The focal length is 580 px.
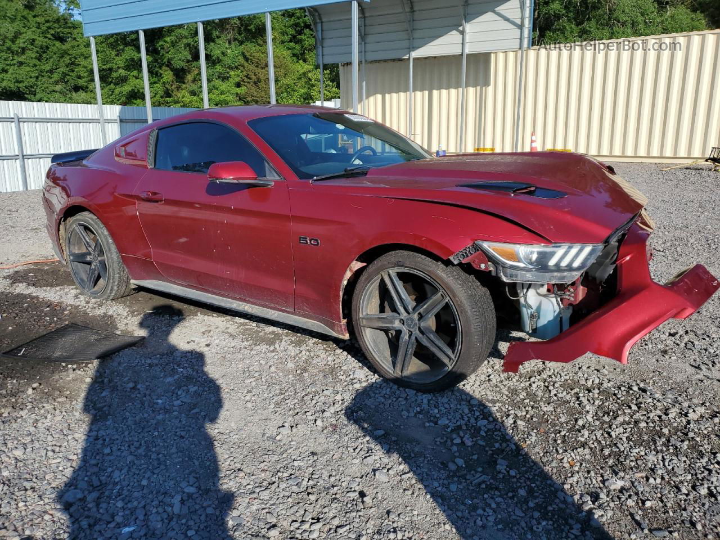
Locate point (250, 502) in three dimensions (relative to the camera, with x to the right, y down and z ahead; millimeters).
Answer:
(-471, 994, 2482)

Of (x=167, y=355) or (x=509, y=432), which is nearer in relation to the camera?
(x=509, y=432)

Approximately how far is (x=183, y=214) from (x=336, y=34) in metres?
13.3

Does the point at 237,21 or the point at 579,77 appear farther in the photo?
the point at 237,21

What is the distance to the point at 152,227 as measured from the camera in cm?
448

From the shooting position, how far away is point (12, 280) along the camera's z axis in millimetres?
6051

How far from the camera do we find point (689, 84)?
1323 cm

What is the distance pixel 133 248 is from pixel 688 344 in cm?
422

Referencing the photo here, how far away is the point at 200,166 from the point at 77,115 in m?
16.6

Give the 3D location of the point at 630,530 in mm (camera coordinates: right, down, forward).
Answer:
(1054, 1015, 2260)

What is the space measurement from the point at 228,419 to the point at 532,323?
1.74 meters

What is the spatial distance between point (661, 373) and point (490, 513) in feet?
5.87

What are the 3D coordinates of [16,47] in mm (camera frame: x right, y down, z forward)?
(-21453, -13875, 36125)

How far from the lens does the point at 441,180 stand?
3309mm

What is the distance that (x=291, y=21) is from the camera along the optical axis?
38688 mm

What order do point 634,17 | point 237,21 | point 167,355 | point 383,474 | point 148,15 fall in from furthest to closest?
point 237,21 > point 634,17 > point 148,15 > point 167,355 > point 383,474

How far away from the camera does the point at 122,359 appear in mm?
3971

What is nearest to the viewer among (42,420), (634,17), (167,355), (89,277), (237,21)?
(42,420)

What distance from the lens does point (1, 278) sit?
6156 millimetres

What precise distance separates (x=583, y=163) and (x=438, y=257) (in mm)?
1316

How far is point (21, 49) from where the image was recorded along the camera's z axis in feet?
120

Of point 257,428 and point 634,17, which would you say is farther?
point 634,17

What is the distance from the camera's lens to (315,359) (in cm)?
392
